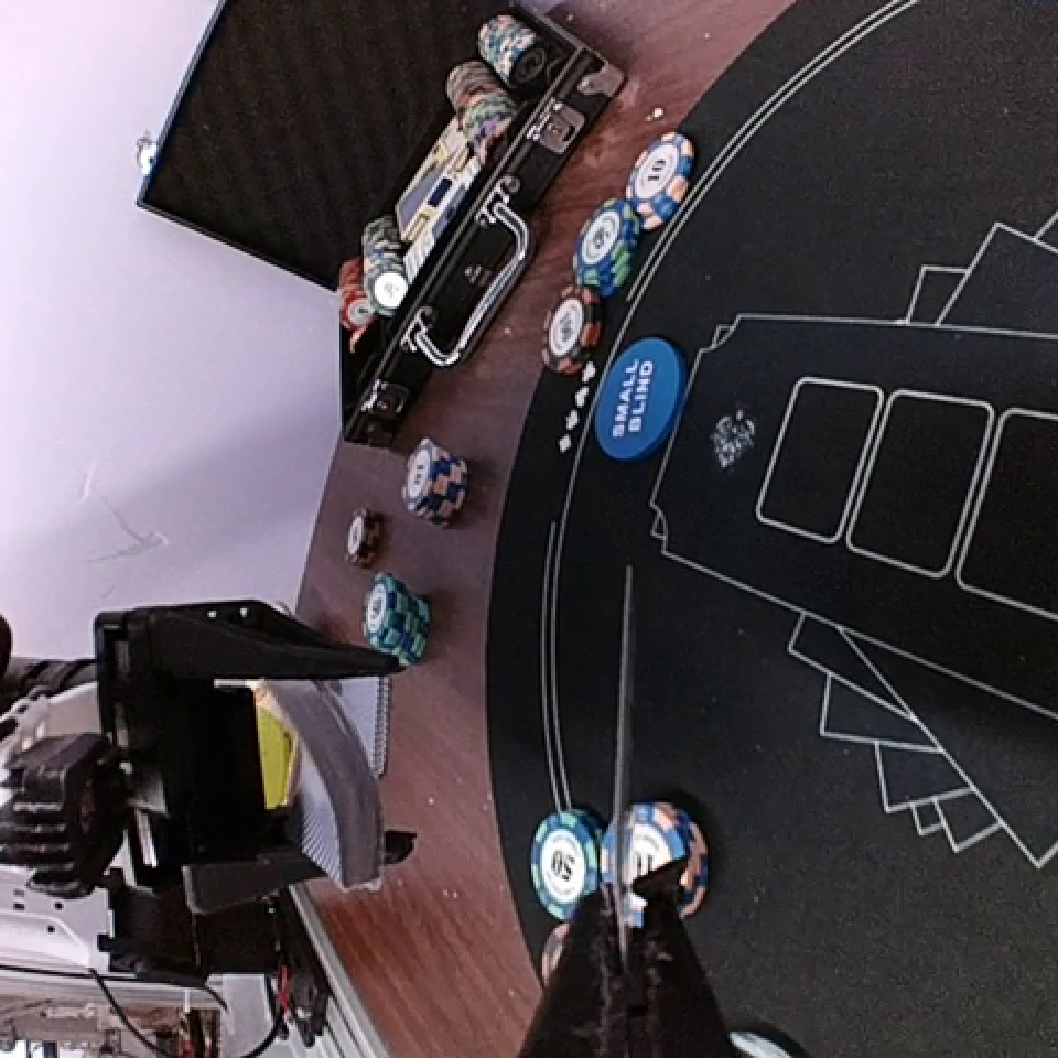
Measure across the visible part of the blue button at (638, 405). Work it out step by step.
Actual span ≈ 4.9 cm
Opposite edges: (625, 461), (656, 337)
Span in pixels = √((656 − 625)² + (461 − 337)²) = 128 px
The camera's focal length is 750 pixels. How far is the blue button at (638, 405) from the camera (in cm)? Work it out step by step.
Depth = focal length × actual span ÷ span in pixels = 750 × 4.9 ÷ 128 = 28.7 cm
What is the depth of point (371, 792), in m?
0.19
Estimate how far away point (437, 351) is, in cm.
42.9
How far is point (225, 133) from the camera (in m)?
0.50
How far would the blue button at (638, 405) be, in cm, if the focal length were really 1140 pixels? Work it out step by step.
Depth = focal length × actual span ÷ span in pixels = 1140 × 4.9 ÷ 128 = 43.6 cm
